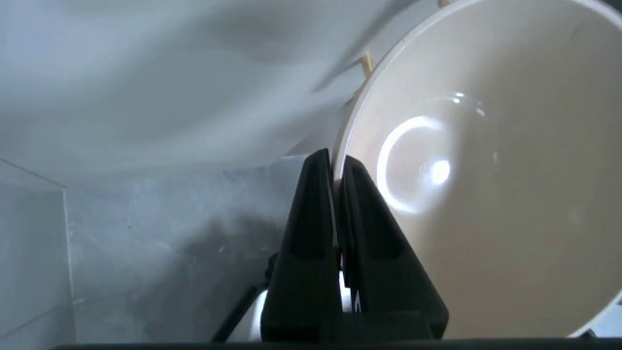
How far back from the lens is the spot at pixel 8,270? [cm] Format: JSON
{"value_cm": 42.8}
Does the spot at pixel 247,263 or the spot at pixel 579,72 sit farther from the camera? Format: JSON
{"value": "spot at pixel 247,263"}
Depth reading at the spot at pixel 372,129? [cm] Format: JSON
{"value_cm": 15.1}
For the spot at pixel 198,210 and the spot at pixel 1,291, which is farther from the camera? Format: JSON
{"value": "spot at pixel 198,210"}
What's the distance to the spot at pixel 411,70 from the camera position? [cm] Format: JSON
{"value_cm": 13.9}
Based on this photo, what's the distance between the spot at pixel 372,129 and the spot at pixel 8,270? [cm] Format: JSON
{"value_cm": 54.4}
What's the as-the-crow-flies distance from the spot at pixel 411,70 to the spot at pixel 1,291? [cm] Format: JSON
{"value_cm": 55.7}
